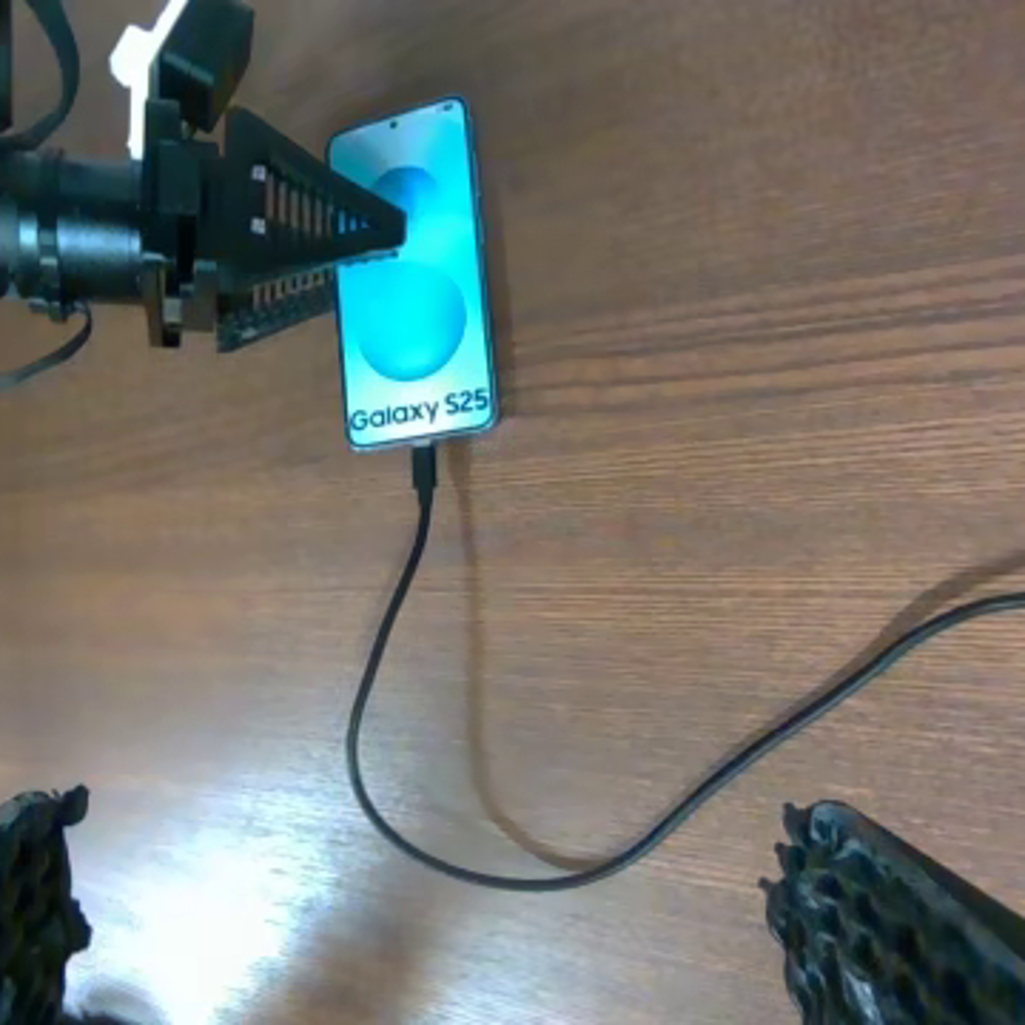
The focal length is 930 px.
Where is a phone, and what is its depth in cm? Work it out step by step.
Position in the image: (419, 397)
Edges: (395, 114), (424, 440)
Apparent span = √((424 - 395)² + (440 - 114)²) = 327 px
Real span ≈ 14.9 cm
Distance = focal length × real span / apparent span = 930 × 14.9 / 327 = 42.4 cm
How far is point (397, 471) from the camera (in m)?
0.42
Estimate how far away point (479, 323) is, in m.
0.39
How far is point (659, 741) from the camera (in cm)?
34.0
